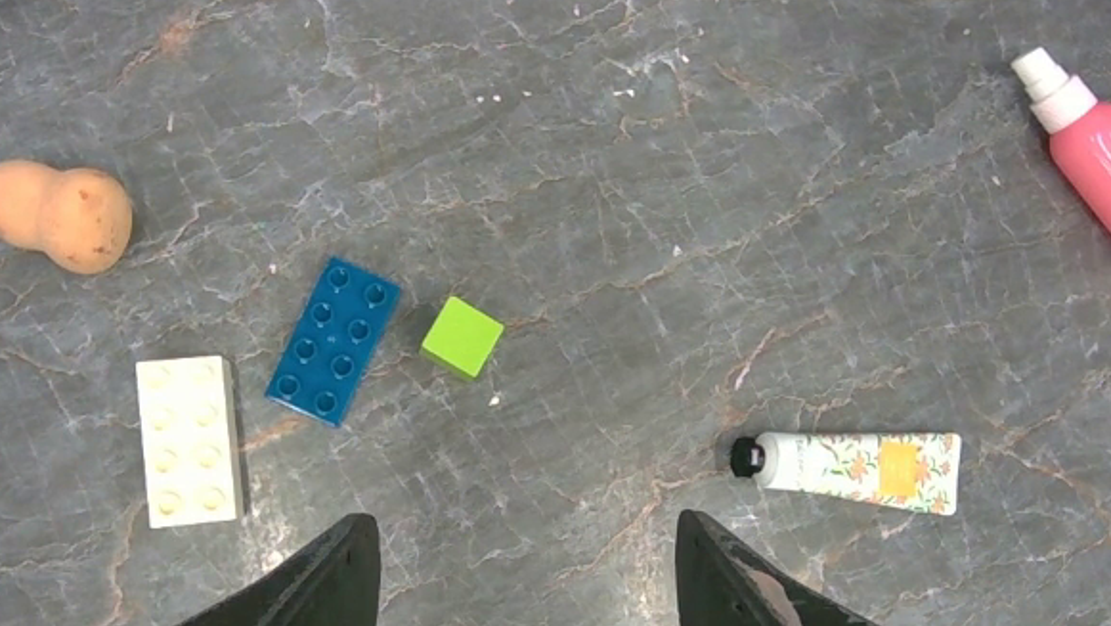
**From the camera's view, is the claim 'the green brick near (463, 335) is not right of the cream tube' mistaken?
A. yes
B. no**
B

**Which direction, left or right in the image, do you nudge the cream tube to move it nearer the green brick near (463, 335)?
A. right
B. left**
B

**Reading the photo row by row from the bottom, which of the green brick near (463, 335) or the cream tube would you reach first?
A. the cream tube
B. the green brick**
A

